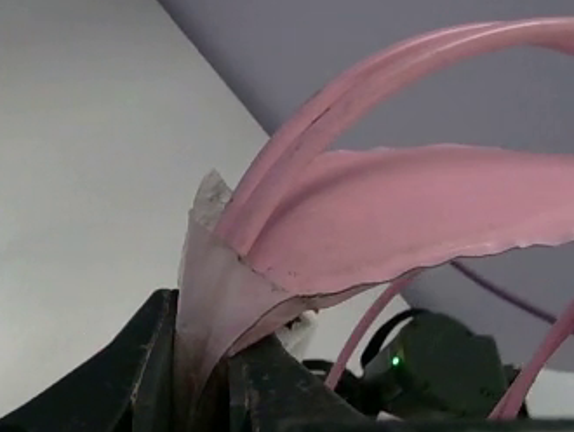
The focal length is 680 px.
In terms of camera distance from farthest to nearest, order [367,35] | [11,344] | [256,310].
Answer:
[367,35] → [11,344] → [256,310]

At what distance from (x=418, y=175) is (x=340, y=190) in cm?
1.8

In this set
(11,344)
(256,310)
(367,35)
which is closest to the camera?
(256,310)

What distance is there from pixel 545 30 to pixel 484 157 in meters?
0.036

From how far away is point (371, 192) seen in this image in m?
0.136

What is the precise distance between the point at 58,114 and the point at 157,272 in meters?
0.203

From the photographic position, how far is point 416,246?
125 mm

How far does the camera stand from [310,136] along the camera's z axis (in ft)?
0.473

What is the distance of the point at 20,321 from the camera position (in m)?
0.561

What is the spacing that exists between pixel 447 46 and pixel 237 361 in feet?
0.294

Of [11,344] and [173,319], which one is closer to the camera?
[173,319]

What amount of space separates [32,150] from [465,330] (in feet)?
1.521

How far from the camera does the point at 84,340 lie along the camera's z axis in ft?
1.938

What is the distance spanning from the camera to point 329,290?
117mm

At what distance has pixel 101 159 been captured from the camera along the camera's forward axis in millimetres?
719

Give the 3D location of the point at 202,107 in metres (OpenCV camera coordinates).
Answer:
(-0.109, -0.140, 0.874)

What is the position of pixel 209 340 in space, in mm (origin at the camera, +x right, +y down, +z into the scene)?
(-13, 21, 113)

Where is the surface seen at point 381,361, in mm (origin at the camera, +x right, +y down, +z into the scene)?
(53, 82, 387)

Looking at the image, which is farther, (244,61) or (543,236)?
(244,61)

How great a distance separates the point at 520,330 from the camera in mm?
889

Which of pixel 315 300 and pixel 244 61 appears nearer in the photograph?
pixel 315 300

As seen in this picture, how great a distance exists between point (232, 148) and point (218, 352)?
0.768 m

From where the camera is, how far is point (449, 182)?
5.51 inches
